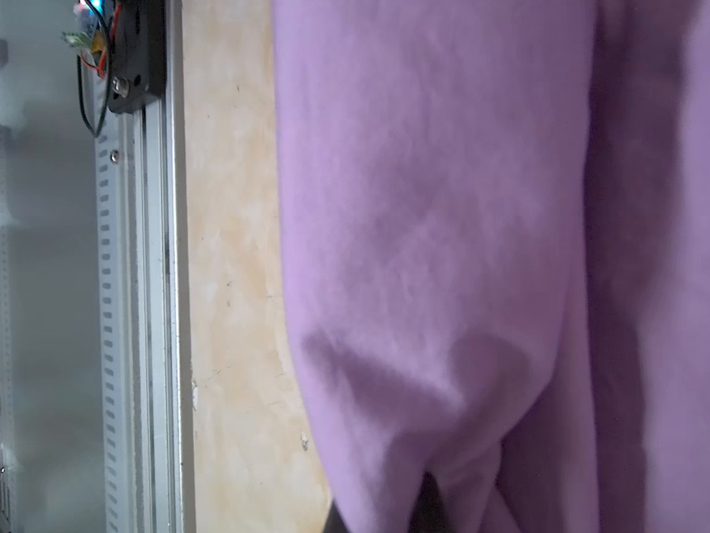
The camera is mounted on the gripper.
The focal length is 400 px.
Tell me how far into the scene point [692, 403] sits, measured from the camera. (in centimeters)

7.9

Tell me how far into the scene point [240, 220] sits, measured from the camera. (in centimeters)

22.4

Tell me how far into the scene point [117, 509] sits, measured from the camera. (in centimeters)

32.7

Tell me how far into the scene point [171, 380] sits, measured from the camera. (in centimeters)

27.5

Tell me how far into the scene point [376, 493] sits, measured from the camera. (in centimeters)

6.8

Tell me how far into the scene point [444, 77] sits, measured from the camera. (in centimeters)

6.9

